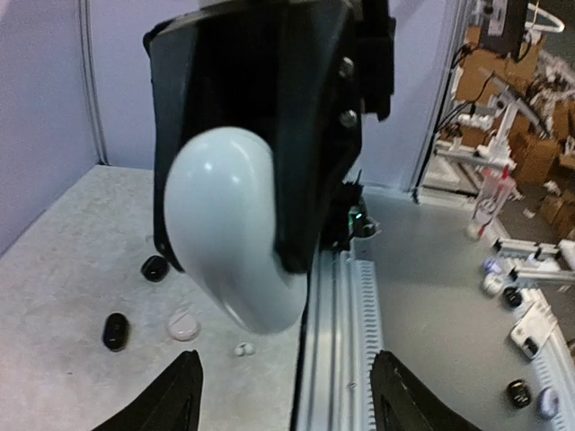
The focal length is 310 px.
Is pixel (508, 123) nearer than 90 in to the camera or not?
yes
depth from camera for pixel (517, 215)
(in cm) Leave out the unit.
236.6
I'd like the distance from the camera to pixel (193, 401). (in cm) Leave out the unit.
9.0
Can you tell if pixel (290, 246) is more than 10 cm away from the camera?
no
